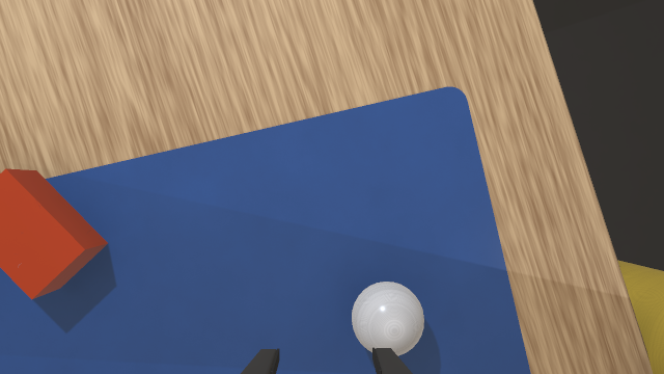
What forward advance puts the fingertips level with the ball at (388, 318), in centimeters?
7.7
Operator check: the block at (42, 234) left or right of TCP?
left
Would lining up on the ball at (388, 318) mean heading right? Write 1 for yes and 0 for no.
1
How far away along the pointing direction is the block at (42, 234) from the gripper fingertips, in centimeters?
8.7
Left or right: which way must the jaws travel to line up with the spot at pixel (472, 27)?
right
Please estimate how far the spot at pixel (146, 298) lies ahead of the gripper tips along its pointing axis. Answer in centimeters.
11.5
